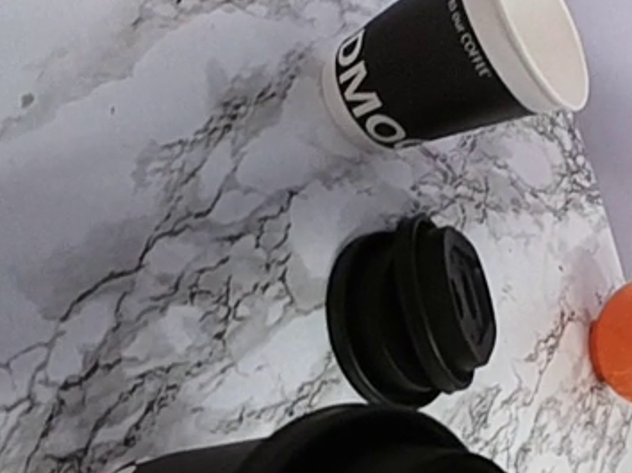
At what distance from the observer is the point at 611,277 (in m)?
0.535

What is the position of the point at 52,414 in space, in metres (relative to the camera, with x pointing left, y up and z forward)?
(0.085, -0.054, 0.174)

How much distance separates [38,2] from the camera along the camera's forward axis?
0.203 m

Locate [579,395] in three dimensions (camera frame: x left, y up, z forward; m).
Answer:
(-0.206, -0.121, 0.428)

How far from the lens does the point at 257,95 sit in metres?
0.270

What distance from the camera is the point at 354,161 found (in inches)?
12.00

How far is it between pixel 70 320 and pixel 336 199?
0.144 metres

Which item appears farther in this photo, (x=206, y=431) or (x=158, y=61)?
(x=158, y=61)

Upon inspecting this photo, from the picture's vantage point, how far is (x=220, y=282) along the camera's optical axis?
23.1 cm

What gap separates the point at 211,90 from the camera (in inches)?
9.93

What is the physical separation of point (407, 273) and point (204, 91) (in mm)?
116

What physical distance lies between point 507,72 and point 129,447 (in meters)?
0.200

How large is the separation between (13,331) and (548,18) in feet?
0.817

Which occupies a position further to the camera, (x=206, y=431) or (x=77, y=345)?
(x=206, y=431)

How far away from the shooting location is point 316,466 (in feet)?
0.332

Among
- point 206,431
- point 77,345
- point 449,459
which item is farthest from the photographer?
point 206,431

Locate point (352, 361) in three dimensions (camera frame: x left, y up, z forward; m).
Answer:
(-0.016, -0.055, 0.260)

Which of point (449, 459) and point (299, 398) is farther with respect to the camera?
point (299, 398)

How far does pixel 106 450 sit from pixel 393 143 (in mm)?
196

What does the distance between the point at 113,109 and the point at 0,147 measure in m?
0.047

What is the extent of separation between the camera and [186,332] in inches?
8.49

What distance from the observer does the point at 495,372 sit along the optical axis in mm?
348

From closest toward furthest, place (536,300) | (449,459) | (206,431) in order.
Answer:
(449,459) → (206,431) → (536,300)
